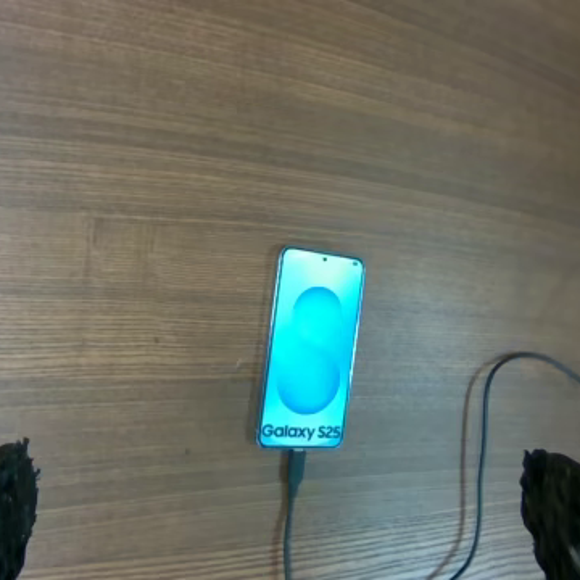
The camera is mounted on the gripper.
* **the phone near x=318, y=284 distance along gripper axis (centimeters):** 28.0
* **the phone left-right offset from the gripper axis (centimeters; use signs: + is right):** 2.1
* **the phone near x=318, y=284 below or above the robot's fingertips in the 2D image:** above
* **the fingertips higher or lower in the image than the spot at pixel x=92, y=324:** lower
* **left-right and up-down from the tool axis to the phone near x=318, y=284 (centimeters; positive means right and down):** [2.1, 9.4]
